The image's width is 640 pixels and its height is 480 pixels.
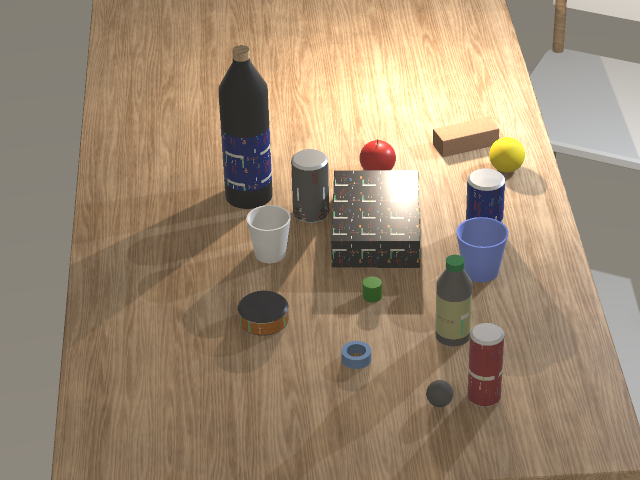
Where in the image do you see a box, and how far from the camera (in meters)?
[375, 219], 3.040 meters

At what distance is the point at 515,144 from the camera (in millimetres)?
3214

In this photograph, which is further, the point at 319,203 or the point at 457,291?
the point at 319,203

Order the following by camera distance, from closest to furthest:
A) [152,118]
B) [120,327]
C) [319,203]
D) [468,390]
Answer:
[468,390] → [120,327] → [319,203] → [152,118]

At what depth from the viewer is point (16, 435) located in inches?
152.54

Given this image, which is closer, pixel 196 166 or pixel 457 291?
pixel 457 291

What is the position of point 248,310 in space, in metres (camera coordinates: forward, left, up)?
(2.878, 0.119, -0.117)

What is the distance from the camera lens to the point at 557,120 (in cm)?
402.8

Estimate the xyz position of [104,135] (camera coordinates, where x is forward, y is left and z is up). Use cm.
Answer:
(338.5, 42.2, 20.5)

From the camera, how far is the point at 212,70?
3576 millimetres

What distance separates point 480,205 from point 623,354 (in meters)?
1.17

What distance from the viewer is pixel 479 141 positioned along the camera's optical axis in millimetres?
3307

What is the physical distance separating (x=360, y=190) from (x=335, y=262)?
0.17 metres

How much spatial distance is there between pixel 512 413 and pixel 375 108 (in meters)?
0.93

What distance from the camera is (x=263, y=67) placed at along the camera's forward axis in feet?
11.75

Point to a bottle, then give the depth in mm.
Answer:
(453, 303), 2793 mm

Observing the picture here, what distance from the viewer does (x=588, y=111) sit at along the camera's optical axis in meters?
4.06

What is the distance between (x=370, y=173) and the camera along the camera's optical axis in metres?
3.16

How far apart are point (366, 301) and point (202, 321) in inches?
11.07
